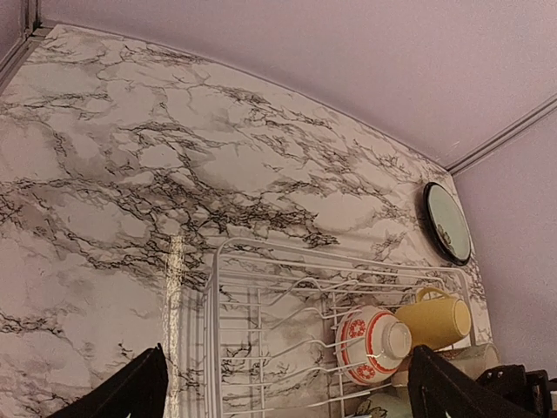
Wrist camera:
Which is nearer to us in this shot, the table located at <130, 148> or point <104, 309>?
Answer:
Point <104, 309>
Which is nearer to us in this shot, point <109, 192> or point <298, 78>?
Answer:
Point <109, 192>
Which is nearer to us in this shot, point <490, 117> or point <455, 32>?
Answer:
Point <455, 32>
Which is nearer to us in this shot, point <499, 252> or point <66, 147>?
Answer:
Point <66, 147>
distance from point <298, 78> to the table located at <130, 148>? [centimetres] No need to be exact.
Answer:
Approximately 38 centimeters
